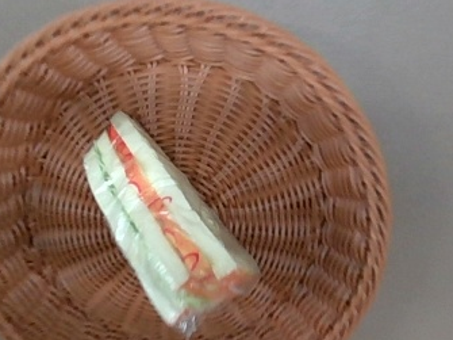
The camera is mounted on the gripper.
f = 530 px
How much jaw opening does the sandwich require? 5.8 cm
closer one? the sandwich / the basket the sandwich
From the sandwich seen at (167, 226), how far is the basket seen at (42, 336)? 16.0 cm
